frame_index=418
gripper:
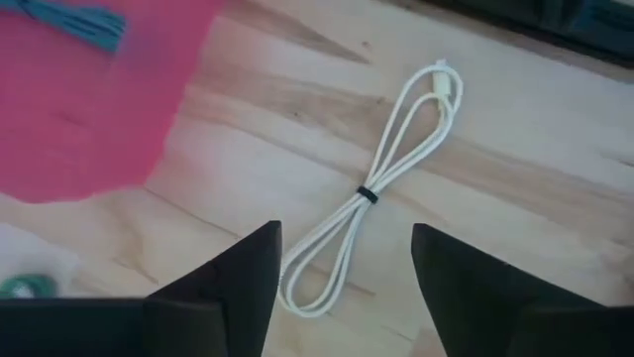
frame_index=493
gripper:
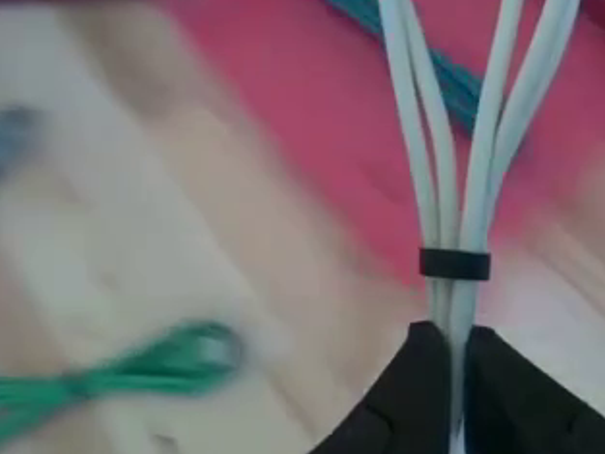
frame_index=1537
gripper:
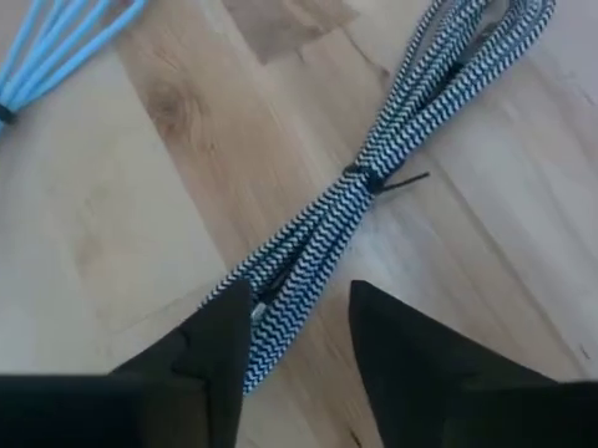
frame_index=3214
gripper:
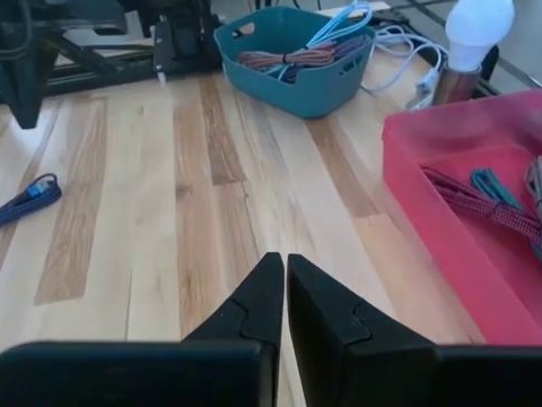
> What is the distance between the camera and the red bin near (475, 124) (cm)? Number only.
41.0
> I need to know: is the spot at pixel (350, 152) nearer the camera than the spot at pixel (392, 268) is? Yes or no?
No.
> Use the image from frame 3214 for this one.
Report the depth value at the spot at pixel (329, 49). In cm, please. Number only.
49.6
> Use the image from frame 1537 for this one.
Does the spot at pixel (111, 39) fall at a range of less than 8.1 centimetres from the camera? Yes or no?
No.
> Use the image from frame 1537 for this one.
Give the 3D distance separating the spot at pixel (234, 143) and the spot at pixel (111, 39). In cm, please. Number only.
6.3
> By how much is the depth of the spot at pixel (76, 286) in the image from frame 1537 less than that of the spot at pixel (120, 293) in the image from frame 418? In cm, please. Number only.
8.0
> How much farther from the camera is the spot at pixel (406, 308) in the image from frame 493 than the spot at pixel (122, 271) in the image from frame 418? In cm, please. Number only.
8.0
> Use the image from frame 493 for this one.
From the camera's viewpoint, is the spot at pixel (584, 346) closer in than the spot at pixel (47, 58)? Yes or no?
Yes.
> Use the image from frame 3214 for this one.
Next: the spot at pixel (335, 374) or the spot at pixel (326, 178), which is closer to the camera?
spot at pixel (335, 374)
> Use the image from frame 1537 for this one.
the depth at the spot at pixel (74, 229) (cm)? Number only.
12.8
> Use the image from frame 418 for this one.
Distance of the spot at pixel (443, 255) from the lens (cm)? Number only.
8.4
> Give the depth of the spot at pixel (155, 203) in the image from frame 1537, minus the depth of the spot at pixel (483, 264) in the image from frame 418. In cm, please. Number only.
5.4
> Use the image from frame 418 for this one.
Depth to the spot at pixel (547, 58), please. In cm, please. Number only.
18.9
